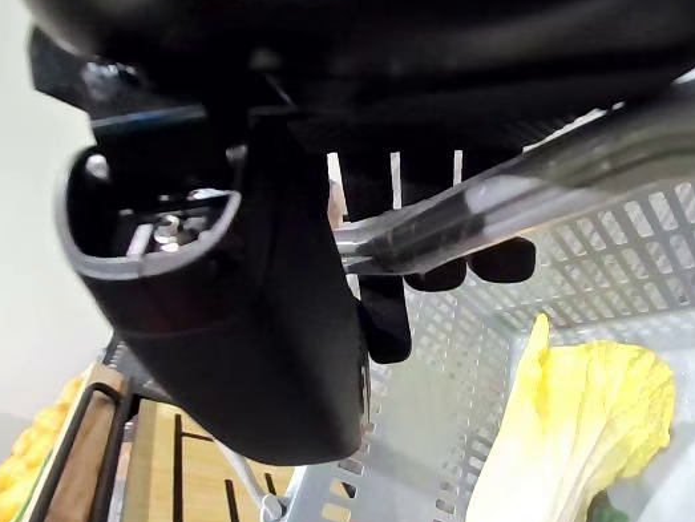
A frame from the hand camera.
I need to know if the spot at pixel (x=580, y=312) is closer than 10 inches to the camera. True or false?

False

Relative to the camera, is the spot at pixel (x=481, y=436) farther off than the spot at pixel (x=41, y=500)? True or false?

False

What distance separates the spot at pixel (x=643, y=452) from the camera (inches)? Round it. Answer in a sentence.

From where the picture was taken, the spot at pixel (x=643, y=452) is about 9 inches away.

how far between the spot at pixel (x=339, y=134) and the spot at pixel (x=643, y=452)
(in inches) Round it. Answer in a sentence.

The 3D distance between the spot at pixel (x=339, y=134) and the spot at pixel (x=643, y=452) comes to 11 inches.

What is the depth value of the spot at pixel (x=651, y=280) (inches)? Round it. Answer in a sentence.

The estimated depth of the spot at pixel (x=651, y=280) from the camera is 11 inches.

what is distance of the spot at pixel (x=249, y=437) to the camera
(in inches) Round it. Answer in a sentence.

The camera is separated from the spot at pixel (x=249, y=437) by 3 inches.

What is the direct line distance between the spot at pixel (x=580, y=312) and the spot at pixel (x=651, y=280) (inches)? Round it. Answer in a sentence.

The distance from the spot at pixel (x=580, y=312) to the spot at pixel (x=651, y=280) is 3 inches.

